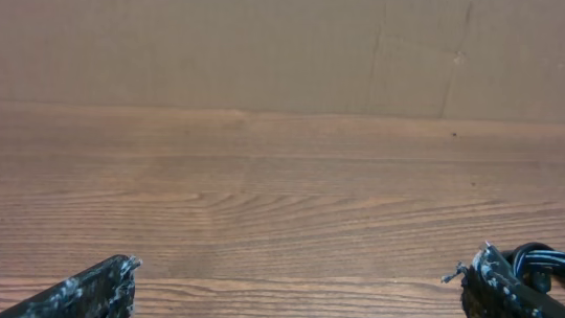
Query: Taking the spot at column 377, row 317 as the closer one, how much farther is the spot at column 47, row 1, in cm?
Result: 26.5
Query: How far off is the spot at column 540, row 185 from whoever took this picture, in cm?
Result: 43.8
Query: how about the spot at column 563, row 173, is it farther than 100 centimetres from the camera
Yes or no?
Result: no
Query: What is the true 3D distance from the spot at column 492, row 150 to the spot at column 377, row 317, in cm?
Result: 39.0
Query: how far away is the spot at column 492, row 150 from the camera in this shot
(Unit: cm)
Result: 52.3
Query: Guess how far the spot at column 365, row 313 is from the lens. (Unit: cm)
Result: 27.2
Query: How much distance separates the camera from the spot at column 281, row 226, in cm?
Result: 36.0
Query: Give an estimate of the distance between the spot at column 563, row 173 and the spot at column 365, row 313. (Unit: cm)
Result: 40.7
